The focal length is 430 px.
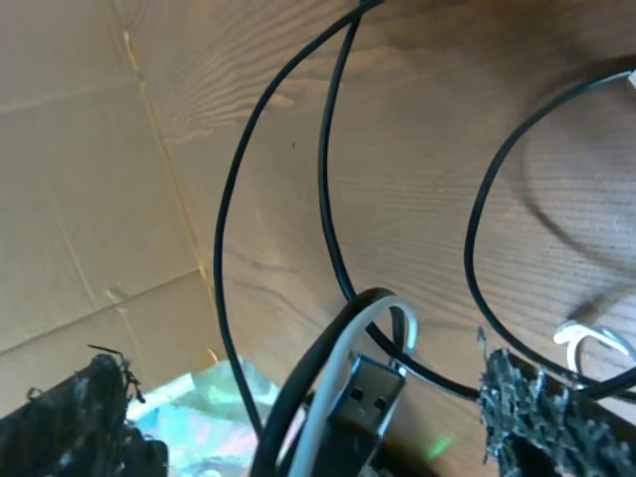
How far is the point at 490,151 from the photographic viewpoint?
24.1 cm

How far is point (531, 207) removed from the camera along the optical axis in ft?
0.765

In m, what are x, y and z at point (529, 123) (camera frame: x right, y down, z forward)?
(0.105, -0.057, 0.218)

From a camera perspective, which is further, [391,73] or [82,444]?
[391,73]

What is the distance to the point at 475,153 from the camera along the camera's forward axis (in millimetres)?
250

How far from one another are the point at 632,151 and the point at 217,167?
0.511 metres

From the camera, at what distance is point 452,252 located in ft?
0.963

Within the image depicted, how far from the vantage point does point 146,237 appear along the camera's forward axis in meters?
0.819

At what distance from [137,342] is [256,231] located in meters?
0.438

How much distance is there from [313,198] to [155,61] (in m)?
0.440

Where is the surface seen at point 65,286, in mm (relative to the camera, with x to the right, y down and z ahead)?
(-458, 88, 752)

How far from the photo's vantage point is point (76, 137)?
73.4 cm

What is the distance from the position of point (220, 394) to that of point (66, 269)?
1.427ft

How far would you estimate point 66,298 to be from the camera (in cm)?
75.6

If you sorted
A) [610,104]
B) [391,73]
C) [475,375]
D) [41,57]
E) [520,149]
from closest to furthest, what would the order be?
[610,104] < [520,149] < [391,73] < [475,375] < [41,57]

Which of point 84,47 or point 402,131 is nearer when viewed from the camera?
point 402,131

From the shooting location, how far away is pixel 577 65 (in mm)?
191
